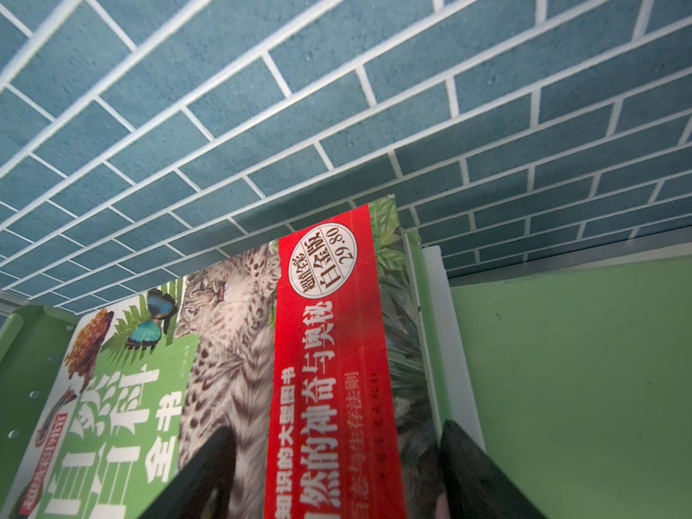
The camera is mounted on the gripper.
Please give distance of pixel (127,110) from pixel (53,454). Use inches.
~10.2 in

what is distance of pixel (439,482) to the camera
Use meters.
~0.077 m

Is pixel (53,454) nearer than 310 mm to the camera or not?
yes

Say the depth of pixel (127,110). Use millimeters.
~263 mm

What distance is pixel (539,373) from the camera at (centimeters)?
~13.8 cm

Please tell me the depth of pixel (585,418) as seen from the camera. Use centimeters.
~12.4 cm

